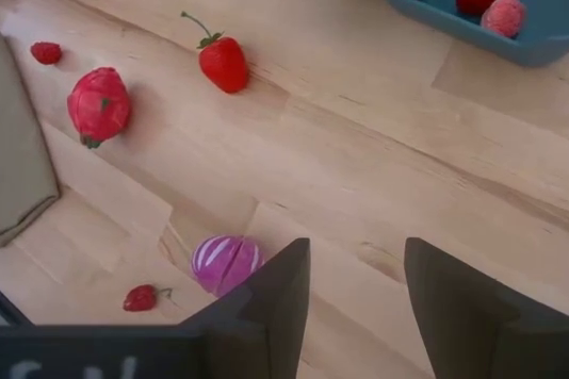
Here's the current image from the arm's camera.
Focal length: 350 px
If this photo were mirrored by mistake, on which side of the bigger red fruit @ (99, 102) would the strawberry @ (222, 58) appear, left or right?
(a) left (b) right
a
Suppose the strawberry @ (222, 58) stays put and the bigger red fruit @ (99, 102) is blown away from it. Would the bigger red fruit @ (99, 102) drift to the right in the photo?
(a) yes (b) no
b
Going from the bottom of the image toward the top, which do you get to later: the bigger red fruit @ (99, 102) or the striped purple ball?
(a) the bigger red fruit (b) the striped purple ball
a
